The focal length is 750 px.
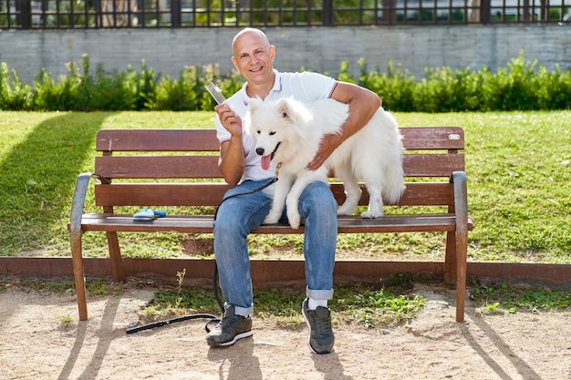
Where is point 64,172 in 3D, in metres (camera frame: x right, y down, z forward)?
(-1.94, -0.15, 6.58)

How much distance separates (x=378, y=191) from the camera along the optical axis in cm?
445

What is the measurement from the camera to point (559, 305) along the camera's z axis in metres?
4.40

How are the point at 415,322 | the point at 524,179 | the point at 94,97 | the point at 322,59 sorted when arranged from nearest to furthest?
the point at 415,322, the point at 524,179, the point at 94,97, the point at 322,59

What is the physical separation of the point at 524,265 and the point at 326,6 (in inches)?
348

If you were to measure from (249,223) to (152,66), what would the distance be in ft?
30.5

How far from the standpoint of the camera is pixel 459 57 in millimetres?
12578

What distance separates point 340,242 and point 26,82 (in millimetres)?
9248

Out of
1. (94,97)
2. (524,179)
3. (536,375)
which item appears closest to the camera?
(536,375)

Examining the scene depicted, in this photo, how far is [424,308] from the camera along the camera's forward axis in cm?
431

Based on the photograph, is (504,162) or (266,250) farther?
(504,162)

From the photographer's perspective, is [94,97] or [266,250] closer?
[266,250]

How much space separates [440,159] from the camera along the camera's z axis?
472 centimetres

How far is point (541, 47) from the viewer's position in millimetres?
12555

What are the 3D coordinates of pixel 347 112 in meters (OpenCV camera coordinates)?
(0.35, -0.44, 4.30)

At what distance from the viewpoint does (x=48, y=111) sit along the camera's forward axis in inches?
392

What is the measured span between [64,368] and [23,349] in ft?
1.22

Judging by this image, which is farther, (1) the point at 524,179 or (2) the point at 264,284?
(1) the point at 524,179

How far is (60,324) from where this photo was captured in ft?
13.7

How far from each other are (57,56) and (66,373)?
411 inches

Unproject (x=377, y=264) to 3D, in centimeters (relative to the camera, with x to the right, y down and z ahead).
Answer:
(60, 49, 487)

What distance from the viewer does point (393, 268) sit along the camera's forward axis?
16.0ft

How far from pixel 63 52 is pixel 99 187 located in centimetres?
899
